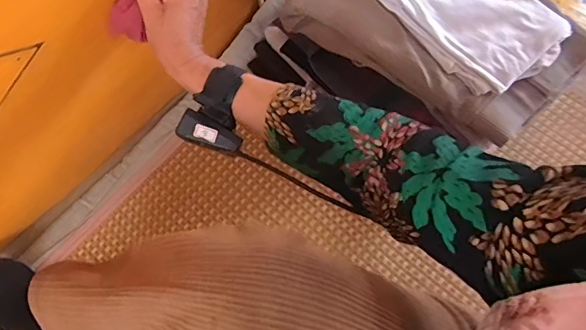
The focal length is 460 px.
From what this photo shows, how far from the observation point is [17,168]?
56.7cm

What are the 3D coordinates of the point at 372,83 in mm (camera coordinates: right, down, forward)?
(100, -106, 605)

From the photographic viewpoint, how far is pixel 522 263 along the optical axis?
27.6 cm

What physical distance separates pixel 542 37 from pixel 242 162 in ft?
1.291

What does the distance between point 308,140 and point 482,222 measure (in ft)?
0.578

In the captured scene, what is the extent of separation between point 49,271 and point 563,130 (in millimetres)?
795

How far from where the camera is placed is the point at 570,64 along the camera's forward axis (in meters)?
0.592

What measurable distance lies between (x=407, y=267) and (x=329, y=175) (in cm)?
12.1

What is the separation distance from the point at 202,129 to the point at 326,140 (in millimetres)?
134

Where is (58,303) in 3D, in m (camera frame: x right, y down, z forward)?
(-0.224, 0.132, 0.418)

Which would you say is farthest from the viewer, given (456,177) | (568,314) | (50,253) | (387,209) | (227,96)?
(50,253)

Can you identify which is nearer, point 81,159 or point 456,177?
point 456,177

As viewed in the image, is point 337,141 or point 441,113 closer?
point 337,141

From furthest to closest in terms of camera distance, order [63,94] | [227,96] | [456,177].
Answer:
[63,94]
[227,96]
[456,177]

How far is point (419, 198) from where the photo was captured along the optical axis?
13.85 inches

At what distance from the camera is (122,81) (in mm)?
611

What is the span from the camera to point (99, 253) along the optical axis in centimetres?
52.0

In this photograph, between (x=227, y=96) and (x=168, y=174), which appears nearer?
(x=227, y=96)

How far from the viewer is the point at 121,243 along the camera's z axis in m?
0.529

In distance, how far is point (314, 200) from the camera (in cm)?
48.2

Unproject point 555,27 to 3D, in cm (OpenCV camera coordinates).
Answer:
(31.2, -16.8, 59.4)

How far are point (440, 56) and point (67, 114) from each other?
1.601 feet

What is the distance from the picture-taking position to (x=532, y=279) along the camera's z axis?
0.869 ft
